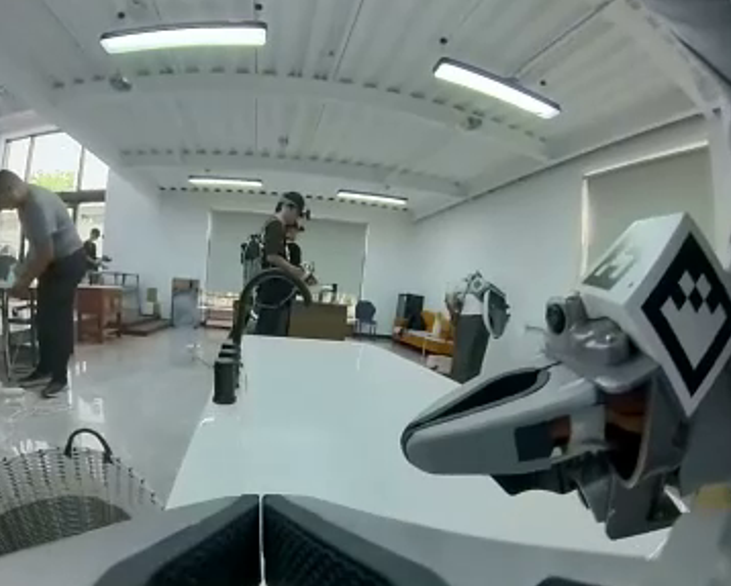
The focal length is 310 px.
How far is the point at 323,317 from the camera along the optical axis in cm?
244.4

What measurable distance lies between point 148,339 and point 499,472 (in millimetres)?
4544

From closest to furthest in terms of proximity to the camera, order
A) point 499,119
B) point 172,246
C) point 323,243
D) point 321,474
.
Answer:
point 321,474
point 499,119
point 172,246
point 323,243

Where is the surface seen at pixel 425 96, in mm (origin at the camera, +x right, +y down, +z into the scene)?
(692, -1956, 3064)

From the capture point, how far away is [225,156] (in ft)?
13.625

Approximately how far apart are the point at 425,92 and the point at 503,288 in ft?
8.980

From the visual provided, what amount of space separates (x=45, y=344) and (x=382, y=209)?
541.7 cm

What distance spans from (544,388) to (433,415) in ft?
0.199

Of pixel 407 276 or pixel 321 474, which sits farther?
pixel 407 276

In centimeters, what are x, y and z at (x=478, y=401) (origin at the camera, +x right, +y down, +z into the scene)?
(7.0, 6.2, 18.3)

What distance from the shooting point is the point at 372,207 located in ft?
18.952

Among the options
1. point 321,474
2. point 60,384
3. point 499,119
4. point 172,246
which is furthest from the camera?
point 172,246

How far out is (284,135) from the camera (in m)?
3.834

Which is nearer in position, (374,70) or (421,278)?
(374,70)

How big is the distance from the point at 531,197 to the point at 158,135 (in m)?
4.992

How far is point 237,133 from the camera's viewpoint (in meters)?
3.654

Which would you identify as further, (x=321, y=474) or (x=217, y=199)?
(x=217, y=199)

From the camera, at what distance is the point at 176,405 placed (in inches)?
64.72

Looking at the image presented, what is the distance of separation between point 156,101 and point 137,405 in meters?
3.190

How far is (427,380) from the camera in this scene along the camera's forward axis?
1.021 meters

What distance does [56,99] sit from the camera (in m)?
1.900

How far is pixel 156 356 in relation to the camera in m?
2.733

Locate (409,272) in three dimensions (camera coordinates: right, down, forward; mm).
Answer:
(810, -378, 5983)
